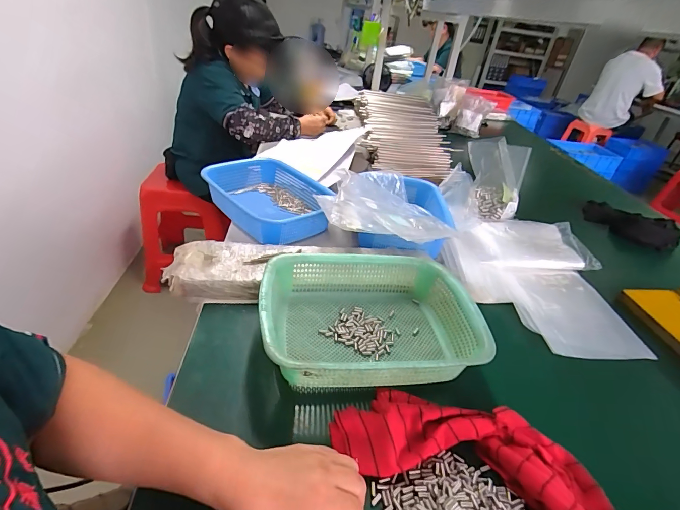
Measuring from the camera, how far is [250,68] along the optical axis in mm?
1174

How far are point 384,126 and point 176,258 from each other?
0.87 meters

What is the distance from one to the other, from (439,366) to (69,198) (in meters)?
1.72

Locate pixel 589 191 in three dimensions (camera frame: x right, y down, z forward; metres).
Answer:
(0.977, -0.250, 1.404)

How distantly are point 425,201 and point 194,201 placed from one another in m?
0.93

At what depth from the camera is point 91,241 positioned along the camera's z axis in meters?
1.60

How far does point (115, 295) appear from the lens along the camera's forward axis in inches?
63.79

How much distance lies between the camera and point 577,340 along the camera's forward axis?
23.79 inches

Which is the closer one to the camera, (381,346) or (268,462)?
(268,462)

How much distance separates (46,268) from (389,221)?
1648 mm

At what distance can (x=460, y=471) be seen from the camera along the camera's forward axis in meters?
0.39

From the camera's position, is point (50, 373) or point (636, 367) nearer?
point (50, 373)

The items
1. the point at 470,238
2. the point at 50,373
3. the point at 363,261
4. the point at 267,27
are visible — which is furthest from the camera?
the point at 267,27

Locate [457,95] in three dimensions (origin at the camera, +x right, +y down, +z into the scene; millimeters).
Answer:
(507, -686, 1539)

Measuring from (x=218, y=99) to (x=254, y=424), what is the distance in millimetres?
995

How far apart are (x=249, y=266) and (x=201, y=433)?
0.29 metres

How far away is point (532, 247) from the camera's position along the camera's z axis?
78.6 cm

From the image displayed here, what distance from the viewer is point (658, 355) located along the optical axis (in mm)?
586

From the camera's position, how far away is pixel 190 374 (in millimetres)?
461

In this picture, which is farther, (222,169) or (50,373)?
(222,169)

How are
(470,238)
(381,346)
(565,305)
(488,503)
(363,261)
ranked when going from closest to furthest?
(488,503) → (381,346) → (363,261) → (565,305) → (470,238)

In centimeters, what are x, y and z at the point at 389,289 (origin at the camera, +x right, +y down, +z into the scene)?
(8.5, 5.8, 61.4)

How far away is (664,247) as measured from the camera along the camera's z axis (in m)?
0.87
